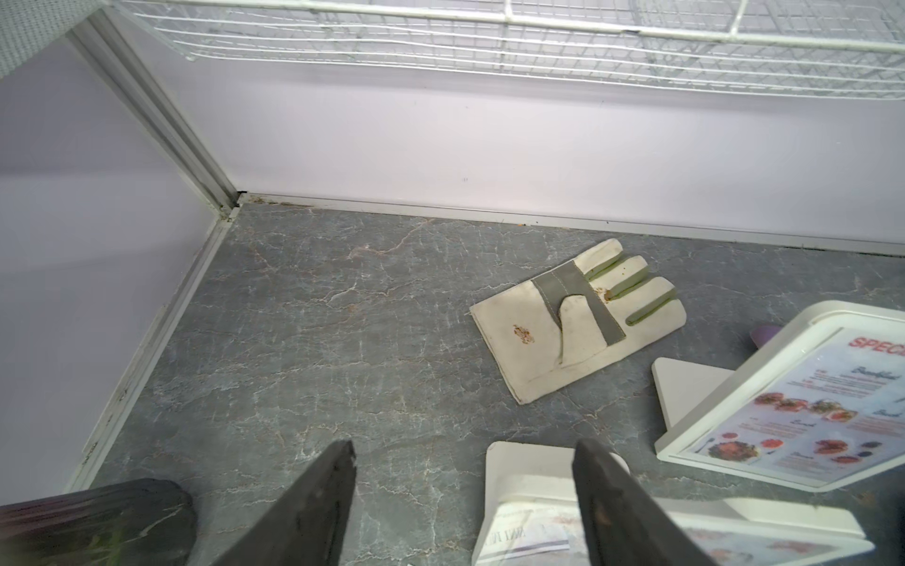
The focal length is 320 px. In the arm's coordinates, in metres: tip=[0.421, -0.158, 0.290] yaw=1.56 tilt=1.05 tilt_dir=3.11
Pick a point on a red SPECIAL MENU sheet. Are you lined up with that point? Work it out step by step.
Red SPECIAL MENU sheet: pixel (821, 425)
Spot straight below the gripper: (447, 487)
Offset right in the picture ≈ 0.306 m
Offset up in the picture ≈ 0.036 m
Picture right, in the arm's axes = (cos(yaw), sin(yaw)) = (cos(1.56), sin(1.56)) = (0.011, 1.000)
Picture up, in the arm's axes = (-sin(yaw), cos(yaw)) = (-1.000, 0.011)
Move = offset right × picture right + offset up × picture up = 0.306 × (0.011, 1.000) + 0.036 × (-1.000, 0.011) = (-0.033, 0.306) m
New position = tip + move = (0.421, -0.158) + (-0.033, 0.306) = (0.388, 0.148) m
Length of the move = √((-0.033)² + 0.306²) = 0.308 m
Lined up (within 0.02 m)? 0.308 ≥ 0.02, so no
